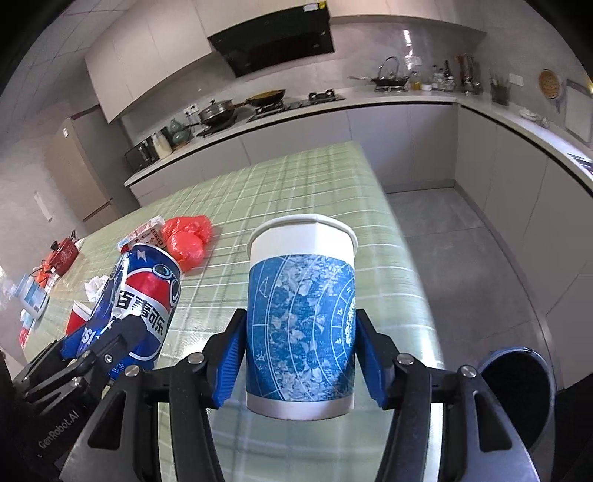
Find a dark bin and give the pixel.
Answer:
[519,393]

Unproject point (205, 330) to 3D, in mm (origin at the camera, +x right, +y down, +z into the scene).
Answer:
(-97, 79, 217)

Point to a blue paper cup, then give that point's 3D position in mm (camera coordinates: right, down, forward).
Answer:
[301,315], at (1, 22, 82)

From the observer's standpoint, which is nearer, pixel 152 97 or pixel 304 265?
pixel 304 265

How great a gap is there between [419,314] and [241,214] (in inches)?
11.74

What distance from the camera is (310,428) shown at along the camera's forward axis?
5.15 inches

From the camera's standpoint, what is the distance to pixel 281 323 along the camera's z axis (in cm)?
8.2

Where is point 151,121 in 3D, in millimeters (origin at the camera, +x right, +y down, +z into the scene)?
(-1525, -1401, 1694)

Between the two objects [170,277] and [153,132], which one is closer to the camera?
[170,277]

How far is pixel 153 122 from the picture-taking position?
1709mm

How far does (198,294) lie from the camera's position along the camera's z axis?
0.846 ft

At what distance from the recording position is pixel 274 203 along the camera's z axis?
0.357 meters

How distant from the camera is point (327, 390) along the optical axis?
75 millimetres

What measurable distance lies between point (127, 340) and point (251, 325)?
0.255 ft

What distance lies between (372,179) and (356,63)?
178.5 centimetres

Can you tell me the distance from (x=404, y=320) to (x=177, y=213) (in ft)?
1.579

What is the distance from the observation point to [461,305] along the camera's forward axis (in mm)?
928

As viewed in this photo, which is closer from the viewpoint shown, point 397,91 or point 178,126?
point 397,91

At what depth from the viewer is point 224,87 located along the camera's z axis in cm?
153.2
